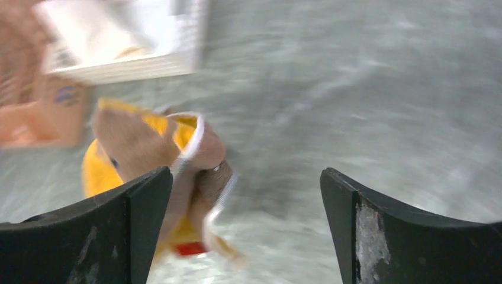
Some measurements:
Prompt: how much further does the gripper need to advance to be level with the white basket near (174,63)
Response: about 10.9 in

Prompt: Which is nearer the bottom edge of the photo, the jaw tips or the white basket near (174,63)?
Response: the jaw tips

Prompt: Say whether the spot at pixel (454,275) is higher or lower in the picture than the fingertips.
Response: lower

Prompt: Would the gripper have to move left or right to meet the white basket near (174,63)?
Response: left

